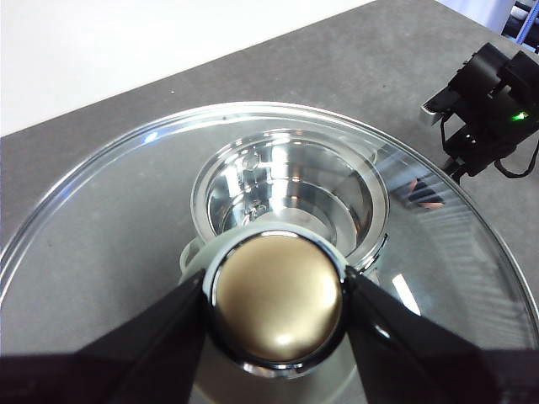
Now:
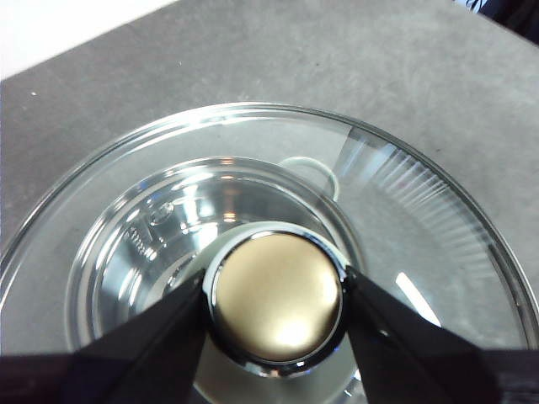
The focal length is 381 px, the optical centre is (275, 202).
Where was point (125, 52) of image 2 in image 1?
[237, 69]
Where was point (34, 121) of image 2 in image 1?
[171, 109]
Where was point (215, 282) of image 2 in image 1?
moved
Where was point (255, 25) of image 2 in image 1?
[337, 56]
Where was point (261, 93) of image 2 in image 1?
[335, 103]
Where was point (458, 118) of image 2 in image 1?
hidden
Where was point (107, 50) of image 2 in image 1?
[225, 68]
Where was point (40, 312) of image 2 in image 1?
[162, 225]
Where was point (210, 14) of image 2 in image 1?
[304, 47]
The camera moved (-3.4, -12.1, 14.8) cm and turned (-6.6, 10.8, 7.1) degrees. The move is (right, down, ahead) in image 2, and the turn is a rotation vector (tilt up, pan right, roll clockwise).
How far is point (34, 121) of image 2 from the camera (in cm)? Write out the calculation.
Match in image 1: (171, 109)
Lens distortion: small
Corrected for the turn = (171, 109) rotated by (6.6, -10.8, -7.1) degrees = (68, 72)
Disparity in y = 72 - 121 = -49 px
Pixels from centre = 72 - 202 = -130 px
Depth = (focal length × move down - pixels from centre × move ahead) / disparity = (381 × (-12.1) - (-130) × 14.8) / (-49) = (-4610.1 - (-1924)) / (-49) = -2686.1 / (-49) = 54.8 cm
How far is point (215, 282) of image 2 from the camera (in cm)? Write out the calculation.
Match in image 1: it moved, so can't triangulate
Depth by eye ≈ 11.0 cm
